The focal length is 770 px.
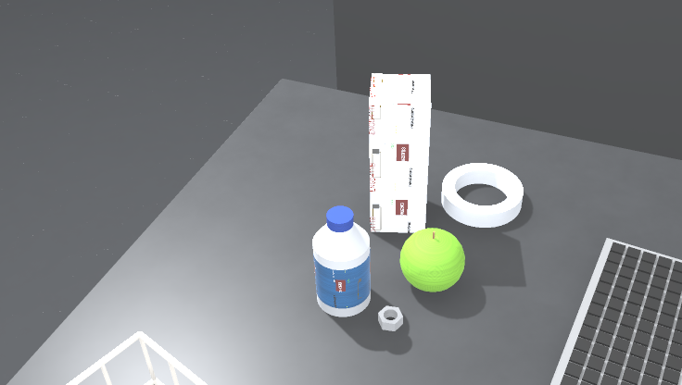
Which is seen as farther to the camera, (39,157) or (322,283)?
(39,157)

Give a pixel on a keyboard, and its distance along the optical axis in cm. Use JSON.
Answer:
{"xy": [631, 337], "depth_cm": 85.0}

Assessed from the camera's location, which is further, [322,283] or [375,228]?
[375,228]

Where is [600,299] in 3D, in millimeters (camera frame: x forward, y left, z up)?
(895, -306, -126)

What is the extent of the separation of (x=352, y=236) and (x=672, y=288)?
0.390m

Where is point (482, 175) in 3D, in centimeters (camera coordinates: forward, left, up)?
(108.2, -20.0, 2.4)

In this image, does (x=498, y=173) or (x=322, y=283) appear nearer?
(x=322, y=283)

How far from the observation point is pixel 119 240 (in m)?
2.206

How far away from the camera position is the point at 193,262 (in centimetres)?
99.1

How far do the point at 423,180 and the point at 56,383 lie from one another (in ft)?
1.596

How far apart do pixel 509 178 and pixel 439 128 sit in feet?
0.586

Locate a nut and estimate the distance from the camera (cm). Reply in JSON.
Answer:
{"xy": [390, 314], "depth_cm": 90.5}

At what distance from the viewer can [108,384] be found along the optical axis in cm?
78.9

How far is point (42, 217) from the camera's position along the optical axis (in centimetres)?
229.3

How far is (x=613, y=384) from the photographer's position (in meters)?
0.804

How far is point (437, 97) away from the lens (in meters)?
1.528

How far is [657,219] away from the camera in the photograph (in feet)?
3.349

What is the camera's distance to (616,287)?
35.76 inches

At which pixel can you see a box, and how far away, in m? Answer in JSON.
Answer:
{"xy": [398, 151], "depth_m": 0.932}

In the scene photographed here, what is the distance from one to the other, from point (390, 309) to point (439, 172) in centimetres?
28.5
